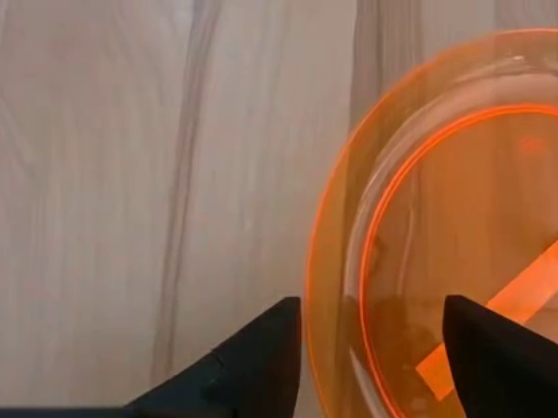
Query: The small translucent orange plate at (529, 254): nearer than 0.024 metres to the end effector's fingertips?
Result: No
